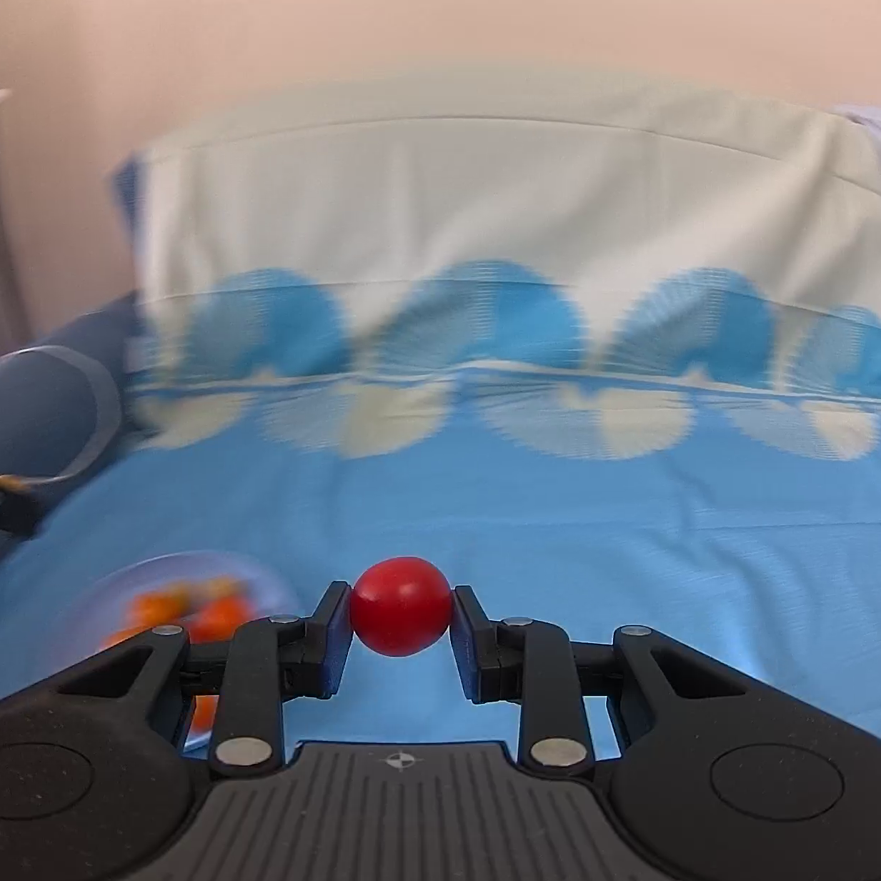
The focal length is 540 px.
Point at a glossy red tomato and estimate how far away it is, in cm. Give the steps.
Position in the image: (401, 599)
Endpoints: (401, 557), (401, 655)
Apparent size = 655 - 557 = 98 px
Physical size: about 2.5 cm
Depth = focal length * physical size / apparent size = 540 * 2.5 / 98 = 13.8 cm
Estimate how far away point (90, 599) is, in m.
0.372
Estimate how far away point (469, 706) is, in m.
0.304
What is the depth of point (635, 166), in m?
0.541
